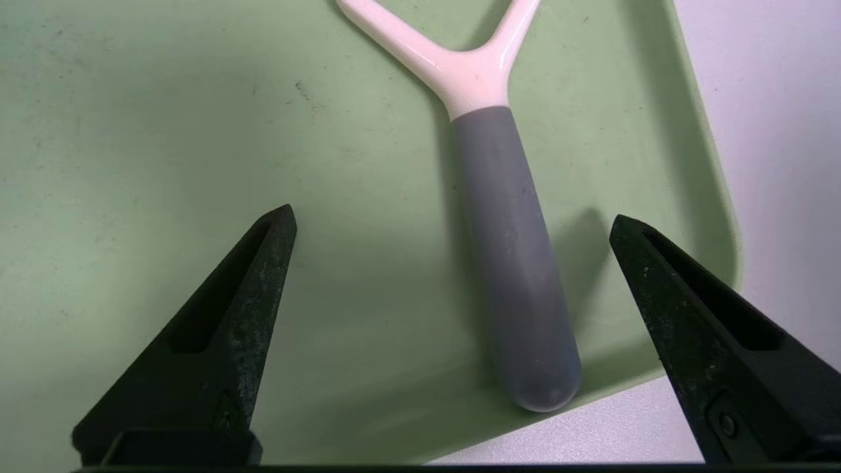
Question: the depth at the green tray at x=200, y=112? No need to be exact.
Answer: Looks like 12 cm.

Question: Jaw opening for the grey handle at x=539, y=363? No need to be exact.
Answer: Approximately 2 cm.

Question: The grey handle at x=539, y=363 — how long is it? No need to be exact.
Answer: That's around 8 cm.

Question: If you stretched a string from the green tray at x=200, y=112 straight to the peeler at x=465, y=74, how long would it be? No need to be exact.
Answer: Around 8 cm.

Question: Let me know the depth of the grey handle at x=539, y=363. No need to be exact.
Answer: 12 cm.

